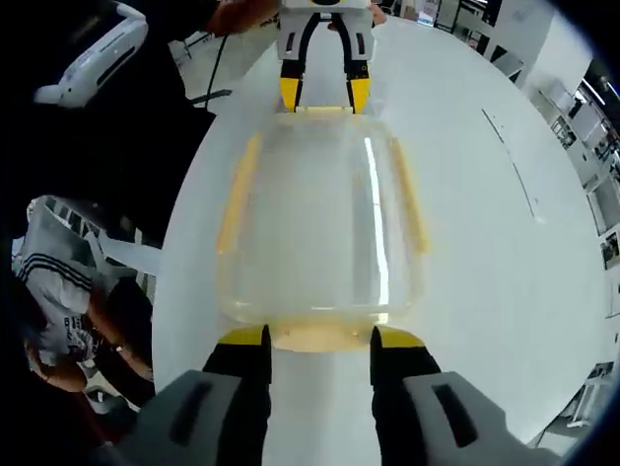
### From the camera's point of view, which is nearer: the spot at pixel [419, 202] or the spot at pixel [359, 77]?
spot at pixel [359, 77]

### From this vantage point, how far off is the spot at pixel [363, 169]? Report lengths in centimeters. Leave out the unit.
24

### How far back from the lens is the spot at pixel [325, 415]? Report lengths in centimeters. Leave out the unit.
15

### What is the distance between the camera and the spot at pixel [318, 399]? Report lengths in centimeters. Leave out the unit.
16

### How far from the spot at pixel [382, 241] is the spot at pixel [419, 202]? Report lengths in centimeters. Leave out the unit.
7

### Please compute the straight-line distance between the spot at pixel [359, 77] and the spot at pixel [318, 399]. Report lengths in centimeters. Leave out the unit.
33

